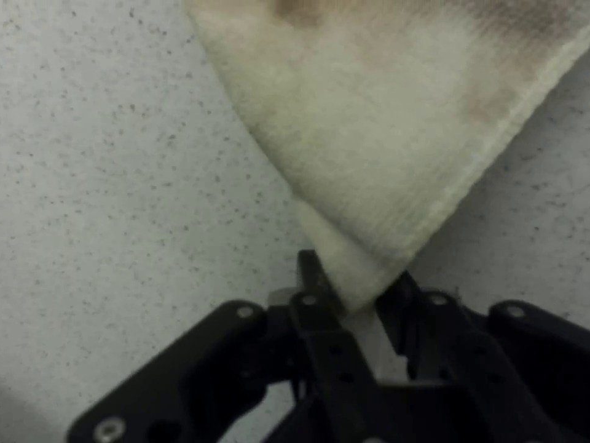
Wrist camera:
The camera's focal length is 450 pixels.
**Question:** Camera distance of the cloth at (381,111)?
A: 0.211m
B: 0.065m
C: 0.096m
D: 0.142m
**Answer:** D

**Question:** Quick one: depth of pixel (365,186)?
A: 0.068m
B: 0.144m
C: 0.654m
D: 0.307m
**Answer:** B

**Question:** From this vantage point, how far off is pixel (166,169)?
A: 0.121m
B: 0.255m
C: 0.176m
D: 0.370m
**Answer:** C

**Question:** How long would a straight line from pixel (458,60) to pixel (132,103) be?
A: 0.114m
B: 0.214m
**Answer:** A

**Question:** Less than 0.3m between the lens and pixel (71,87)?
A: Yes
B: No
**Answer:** A

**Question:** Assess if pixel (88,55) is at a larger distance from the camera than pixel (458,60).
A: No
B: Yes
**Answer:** B

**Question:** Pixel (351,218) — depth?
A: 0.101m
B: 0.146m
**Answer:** B

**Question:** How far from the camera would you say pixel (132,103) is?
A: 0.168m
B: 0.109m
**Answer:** A

